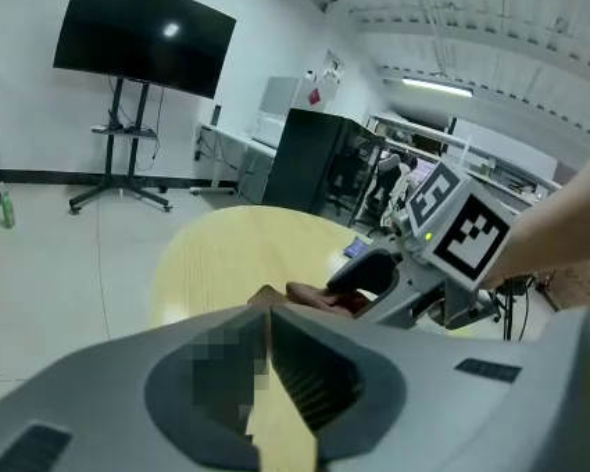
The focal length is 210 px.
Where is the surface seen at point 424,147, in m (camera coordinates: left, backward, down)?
(-3.842, -5.327, -2.410)

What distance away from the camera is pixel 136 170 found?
225.3 cm

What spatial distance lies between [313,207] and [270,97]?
2854 millimetres

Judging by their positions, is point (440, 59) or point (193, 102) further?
point (440, 59)

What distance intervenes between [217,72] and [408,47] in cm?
476.9

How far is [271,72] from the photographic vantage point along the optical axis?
9.587 ft

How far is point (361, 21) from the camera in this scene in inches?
125.34

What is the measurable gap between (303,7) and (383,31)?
6.251 feet

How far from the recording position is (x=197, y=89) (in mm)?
1778

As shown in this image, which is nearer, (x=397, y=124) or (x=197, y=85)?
(x=197, y=85)

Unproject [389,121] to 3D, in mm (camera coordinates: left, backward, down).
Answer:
(-2899, -5404, -3273)

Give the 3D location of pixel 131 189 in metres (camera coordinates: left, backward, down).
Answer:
(1.930, -1.984, -0.487)

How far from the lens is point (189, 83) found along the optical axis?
5.540 ft

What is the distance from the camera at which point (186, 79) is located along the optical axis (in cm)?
164.2

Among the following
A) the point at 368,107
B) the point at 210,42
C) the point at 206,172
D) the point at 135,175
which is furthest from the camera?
the point at 368,107

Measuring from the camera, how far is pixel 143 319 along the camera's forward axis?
1.10 m

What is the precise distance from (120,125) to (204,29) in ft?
4.54

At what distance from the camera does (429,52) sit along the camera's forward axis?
3.31m

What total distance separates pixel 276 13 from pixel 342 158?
11.217 feet

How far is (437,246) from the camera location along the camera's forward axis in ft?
0.60

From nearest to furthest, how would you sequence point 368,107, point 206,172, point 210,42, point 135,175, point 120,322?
point 120,322, point 210,42, point 135,175, point 206,172, point 368,107

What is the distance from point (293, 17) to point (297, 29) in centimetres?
24.8

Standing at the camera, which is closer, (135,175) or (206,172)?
(135,175)
